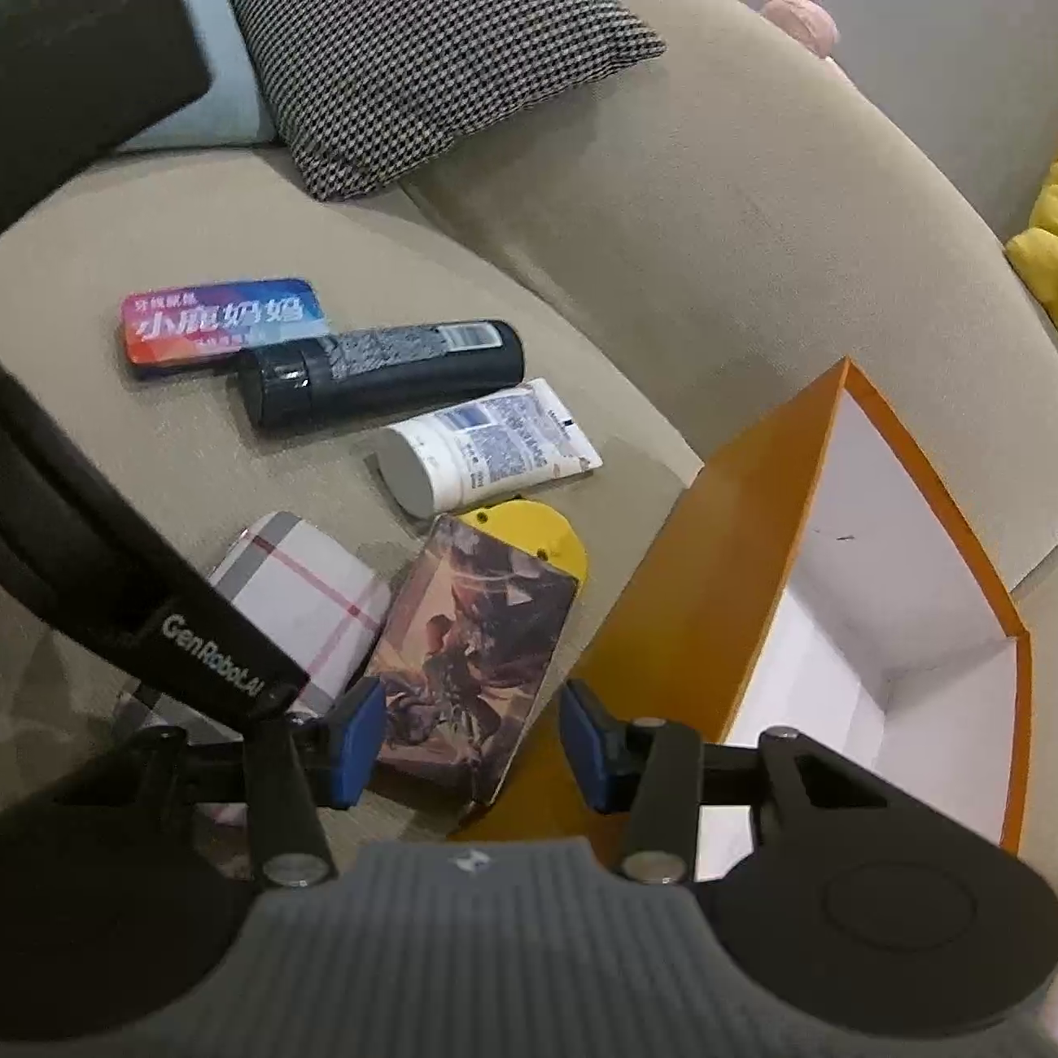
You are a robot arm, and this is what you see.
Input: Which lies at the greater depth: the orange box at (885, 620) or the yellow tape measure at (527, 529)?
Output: the orange box
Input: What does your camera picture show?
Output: It shows a gripper over a beige sofa where several small items lie beside an open orange box with a white inside, with cushions behind them.
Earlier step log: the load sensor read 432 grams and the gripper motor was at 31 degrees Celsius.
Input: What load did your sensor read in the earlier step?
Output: The load sensor read 432 grams.
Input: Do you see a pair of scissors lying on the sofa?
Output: No, I don't.
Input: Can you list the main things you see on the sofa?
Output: Cushions, a colourful case, a black bottle, a white tube, a plaid item, an illustrated card-like item, a yellow item and an open box.
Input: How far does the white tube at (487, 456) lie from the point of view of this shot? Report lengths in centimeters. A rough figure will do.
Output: approx. 26 centimeters
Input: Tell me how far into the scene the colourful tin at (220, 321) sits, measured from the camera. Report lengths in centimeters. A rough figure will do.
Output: approx. 25 centimeters
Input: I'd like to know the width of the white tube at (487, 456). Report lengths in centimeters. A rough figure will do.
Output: approx. 5 centimeters
